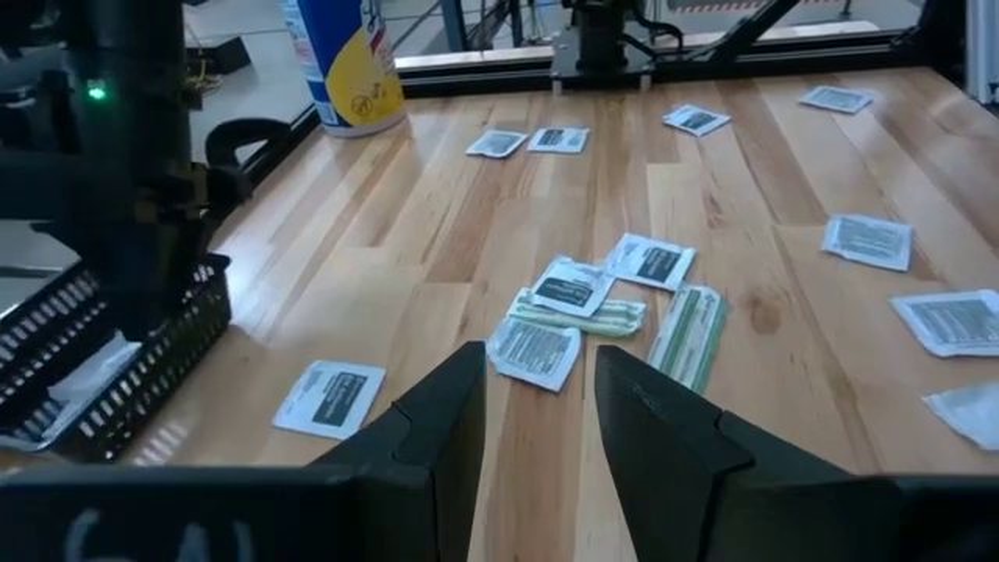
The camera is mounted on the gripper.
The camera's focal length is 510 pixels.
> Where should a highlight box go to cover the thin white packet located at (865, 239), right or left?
Right.
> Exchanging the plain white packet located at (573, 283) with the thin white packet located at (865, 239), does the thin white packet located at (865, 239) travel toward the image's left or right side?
Left.
